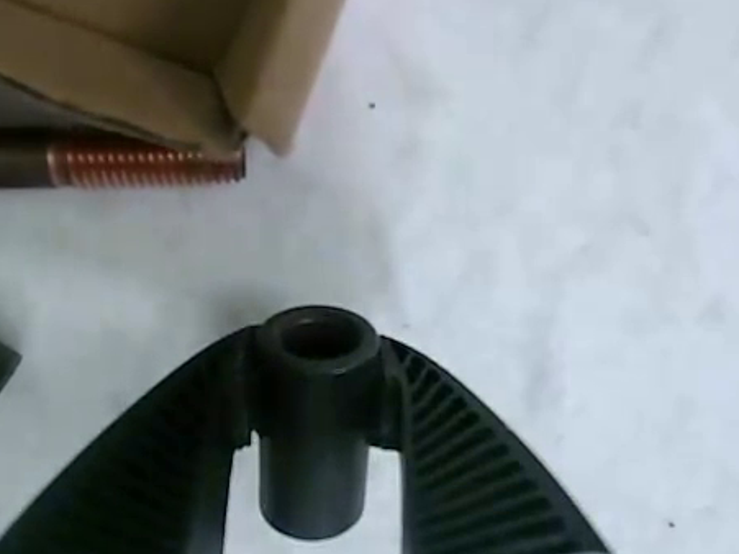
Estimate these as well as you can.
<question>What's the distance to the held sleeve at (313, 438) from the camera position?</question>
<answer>12.1 cm</answer>
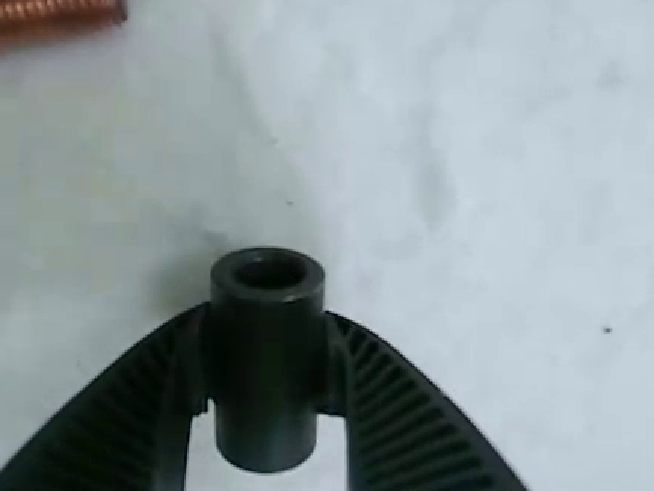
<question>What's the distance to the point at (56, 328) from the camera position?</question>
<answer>12.9 cm</answer>
